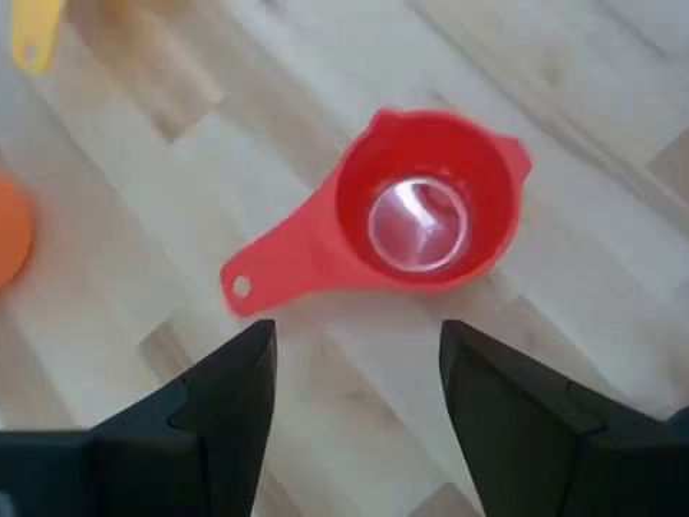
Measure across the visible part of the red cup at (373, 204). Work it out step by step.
Actual span ≈ 7.0 cm
Edge pixels: (364, 132), (384, 288)
Span in pixels = √((384 - 364)² + (288 - 132)²) = 157 px
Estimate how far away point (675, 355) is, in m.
0.214
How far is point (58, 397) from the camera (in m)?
0.263
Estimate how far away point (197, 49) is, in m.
0.286
